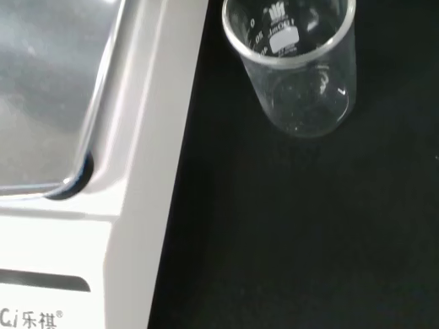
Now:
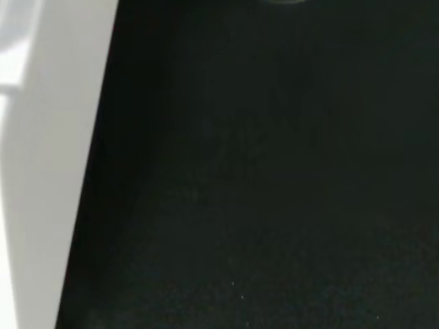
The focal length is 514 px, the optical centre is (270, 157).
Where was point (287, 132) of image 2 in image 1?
[315, 237]
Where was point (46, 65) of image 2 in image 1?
[135, 197]
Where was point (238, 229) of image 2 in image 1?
[278, 319]
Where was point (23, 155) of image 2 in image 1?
[119, 264]
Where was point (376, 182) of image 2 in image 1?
[389, 278]
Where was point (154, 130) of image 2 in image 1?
[210, 238]
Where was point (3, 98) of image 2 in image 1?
[109, 224]
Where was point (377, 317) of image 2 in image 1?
out of view
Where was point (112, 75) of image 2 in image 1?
[178, 196]
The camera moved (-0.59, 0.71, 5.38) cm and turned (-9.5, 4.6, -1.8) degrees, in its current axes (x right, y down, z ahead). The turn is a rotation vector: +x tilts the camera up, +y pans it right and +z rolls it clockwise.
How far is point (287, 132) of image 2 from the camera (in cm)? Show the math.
Match in image 1: (315, 237)
Lens distortion: small
Without the rotation = (315, 237) rotated by (9.5, -4.6, 1.8) degrees = (272, 152)
Disparity in y = 152 - 132 = 20 px
Pixels from centre = 152 - 157 = -5 px
Depth = (focal length * move down - pixels from centre * move ahead) / disparity = (514 * 0.71 - (-5) * 5.38) / 20 = (364.94 - (-26.9)) / 20 = 391.84 / 20 = 19.6 cm
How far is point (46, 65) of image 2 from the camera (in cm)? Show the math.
Match in image 1: (135, 197)
Lens distortion: small
Without the rotation = (135, 197) rotated by (9.5, -4.6, 1.8) degrees = (90, 106)
Disparity in x = 90 - 46 = 44 px
Pixels from centre = 90 - 270 = -180 px
Depth = (focal length * move right - pixels from centre * move ahead) / disparity = (514 * (-0.59) - (-180) * 5.38) / 44 = (-303.26 - (-968.4)) / 44 = 665.14 / 44 = 15.1 cm
